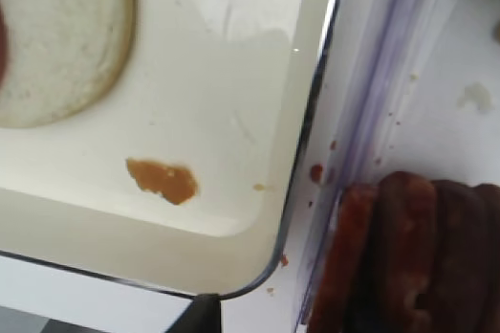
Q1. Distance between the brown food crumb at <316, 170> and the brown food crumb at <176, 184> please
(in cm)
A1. 5.1cm

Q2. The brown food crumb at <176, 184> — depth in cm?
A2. 16.8cm

